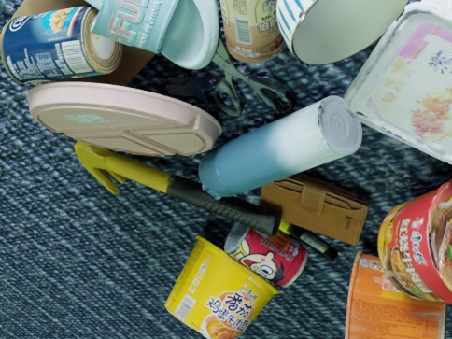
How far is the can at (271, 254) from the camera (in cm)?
112.9
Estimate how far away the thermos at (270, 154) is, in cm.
95.6
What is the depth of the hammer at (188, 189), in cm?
111.2
